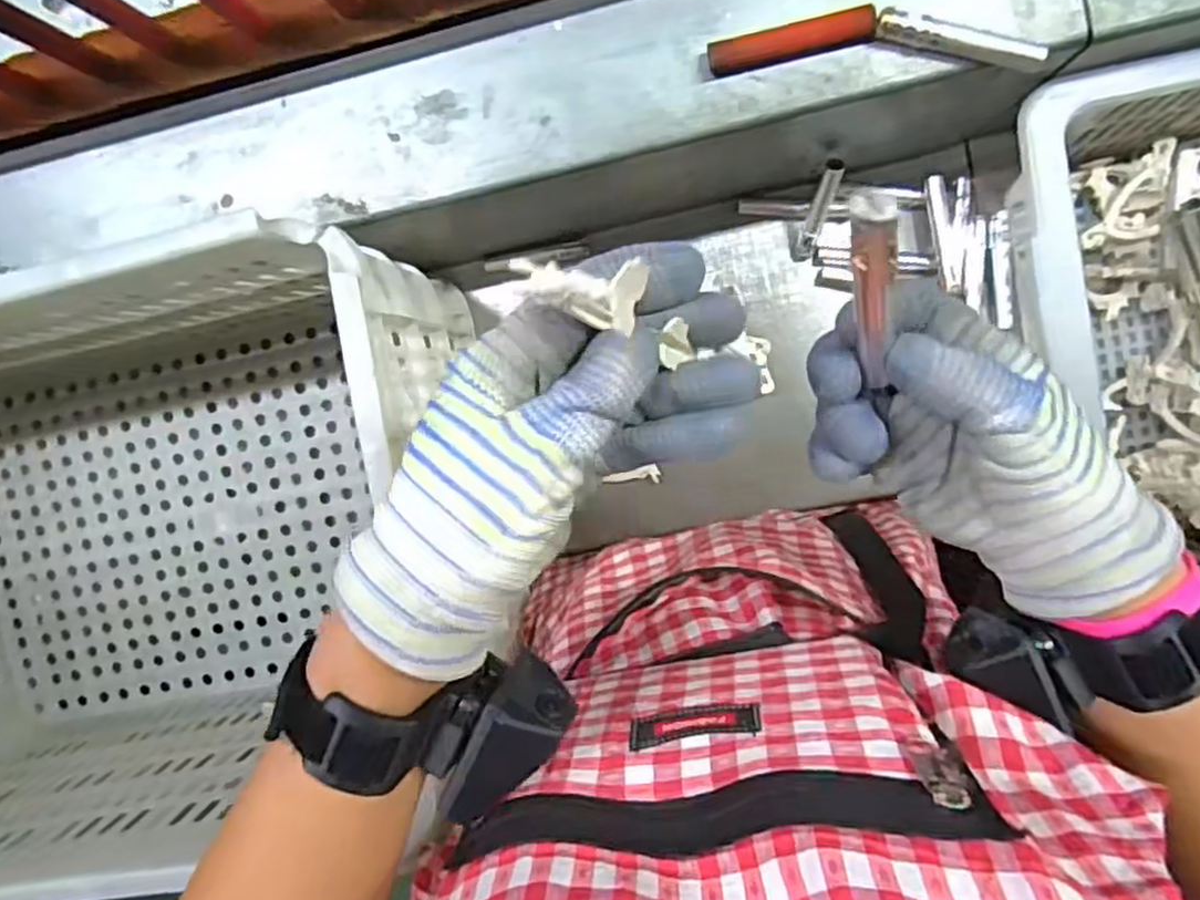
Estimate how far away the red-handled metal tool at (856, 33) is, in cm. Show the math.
Opposite edges: (705, 54), (1049, 48)
True span across the line of sight ≈ 19.5 cm
Span in pixels = √((1049 - 705)² + (54 - 48)²) = 344 px
Focal length ≈ 770 px
Depth = focal length × true span / span in pixels = 770 × 19.5 / 344 = 43.6 cm
